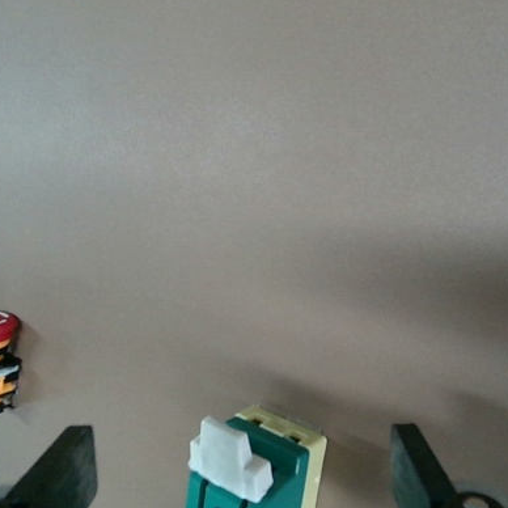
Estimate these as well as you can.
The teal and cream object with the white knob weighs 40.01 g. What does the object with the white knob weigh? It weighs 40.01 g.
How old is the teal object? I can't tell its age from the photo.
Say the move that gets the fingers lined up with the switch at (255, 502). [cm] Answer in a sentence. To center the switch at (255, 502) on the tool axis, the gripper moves 0.3 cm to the right and 4.1 cm down.
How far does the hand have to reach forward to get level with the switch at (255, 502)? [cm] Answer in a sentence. The fingertips would draw even with the switch at (255, 502) after a forward move of 3.3 cm.
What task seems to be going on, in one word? Grasping
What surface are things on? They are on a plain, smooth greyish-beige surface.
